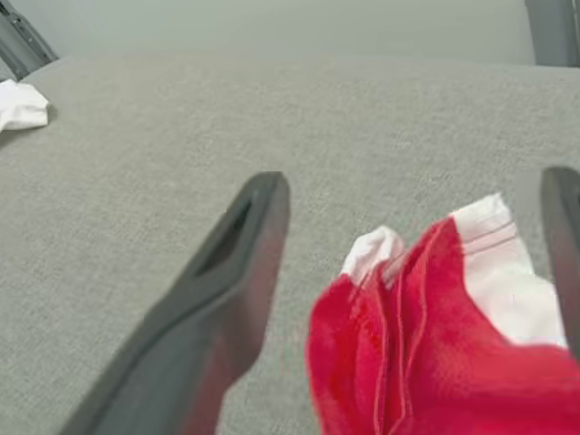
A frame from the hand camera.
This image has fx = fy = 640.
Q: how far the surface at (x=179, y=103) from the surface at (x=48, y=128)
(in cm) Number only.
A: 12.8
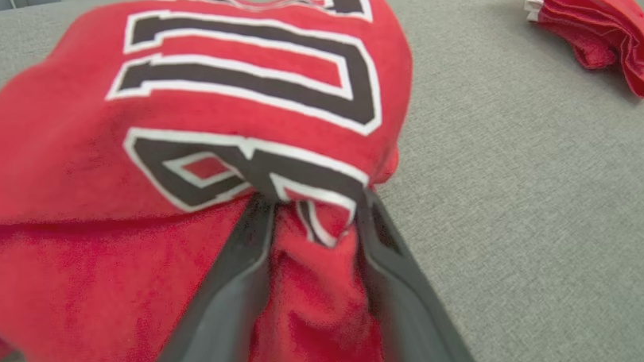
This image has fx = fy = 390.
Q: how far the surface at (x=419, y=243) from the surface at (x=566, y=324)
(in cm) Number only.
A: 8.4
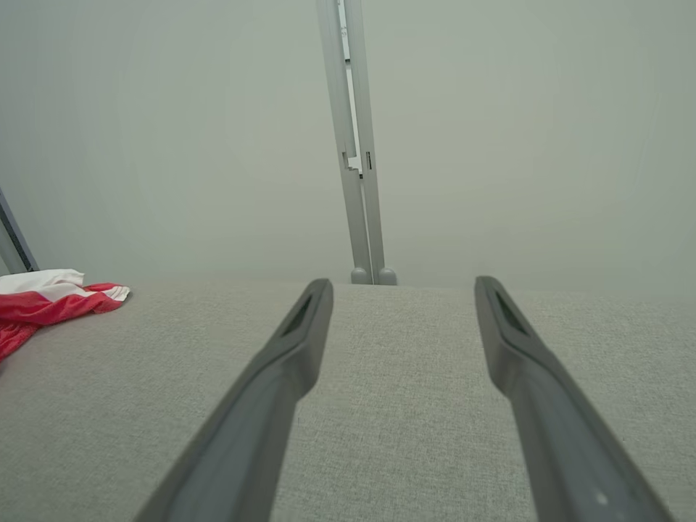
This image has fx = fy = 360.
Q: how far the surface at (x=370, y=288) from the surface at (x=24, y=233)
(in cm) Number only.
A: 117.8
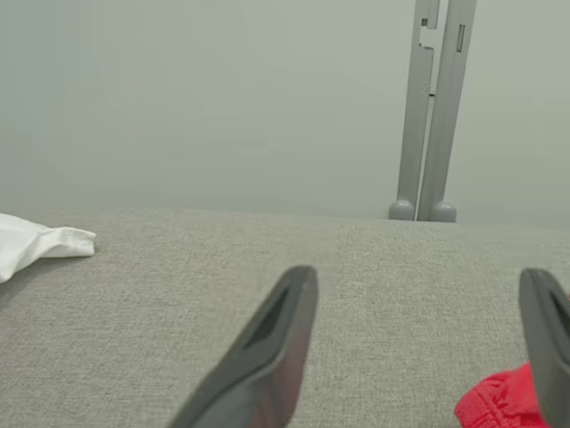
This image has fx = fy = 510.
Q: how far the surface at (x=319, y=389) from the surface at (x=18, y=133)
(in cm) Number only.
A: 67.9
